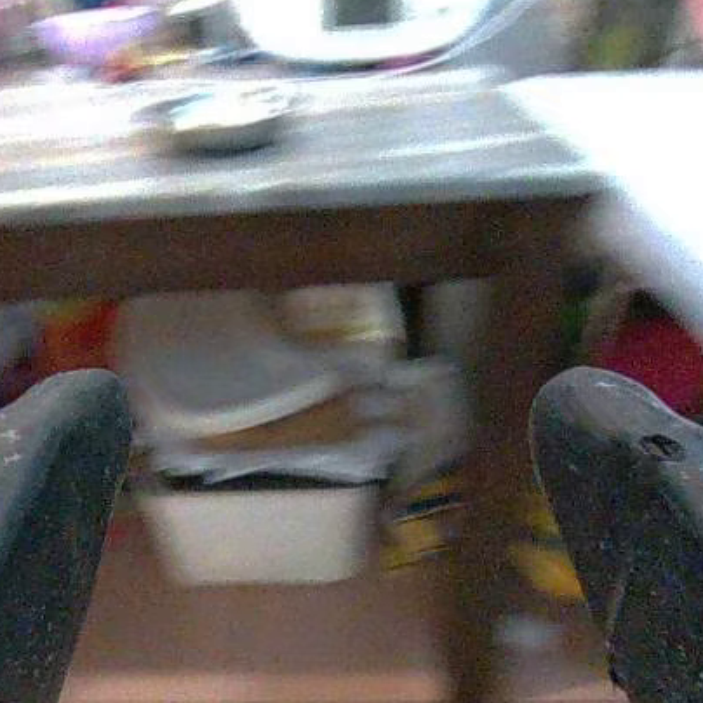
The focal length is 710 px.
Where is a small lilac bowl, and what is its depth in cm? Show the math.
Position in the image: (82, 39)
Opposite edges: (41, 45), (153, 29)
Span in pixels = √((153 − 41)² + (45 − 29)²) = 113 px
Actual span ≈ 14.1 cm
Depth = focal length × actual span ÷ span in pixels = 710 × 14.1 ÷ 113 = 88.6 cm
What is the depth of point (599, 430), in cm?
8.3
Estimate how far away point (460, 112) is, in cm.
62.8
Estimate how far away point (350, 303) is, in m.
1.095
